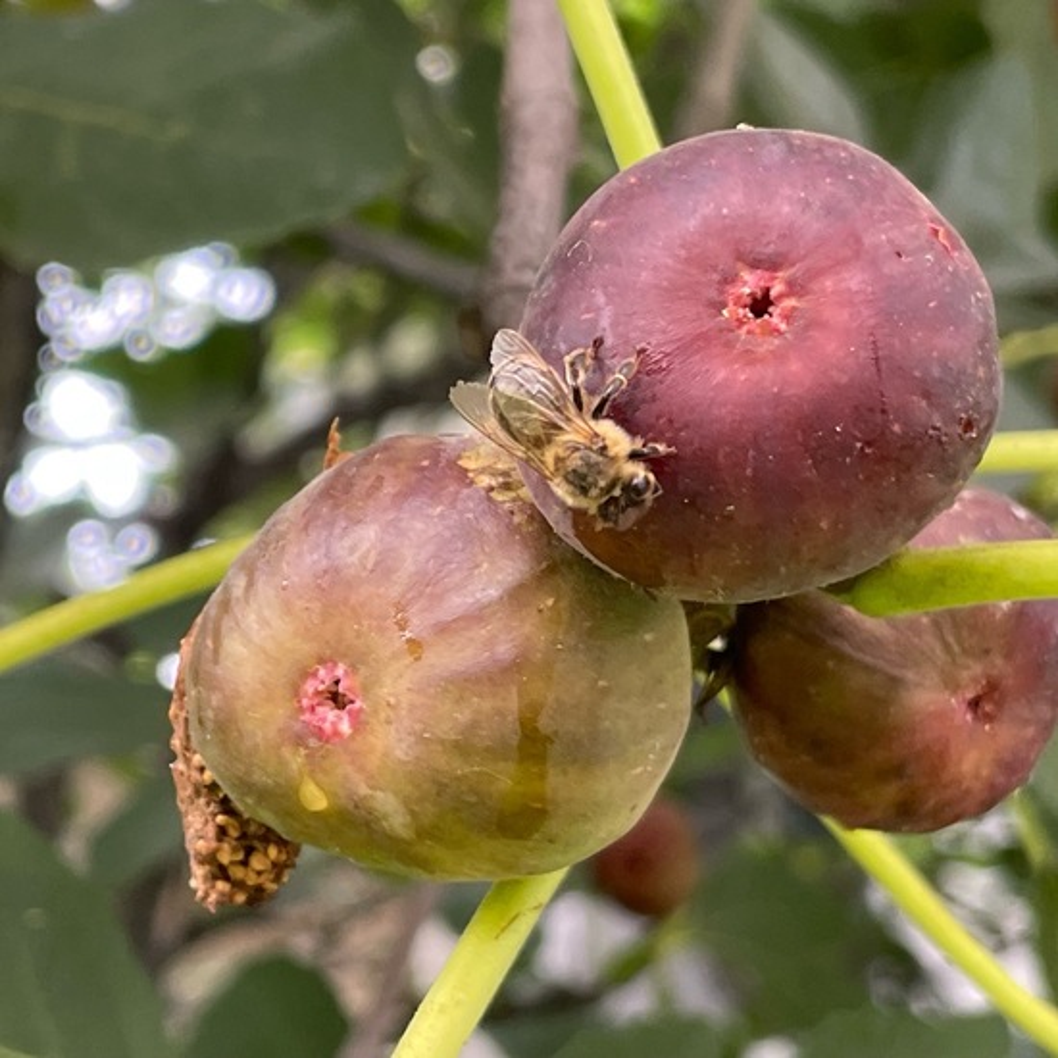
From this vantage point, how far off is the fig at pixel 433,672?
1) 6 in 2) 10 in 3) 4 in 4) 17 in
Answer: 1
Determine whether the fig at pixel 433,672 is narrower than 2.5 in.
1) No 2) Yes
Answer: 2
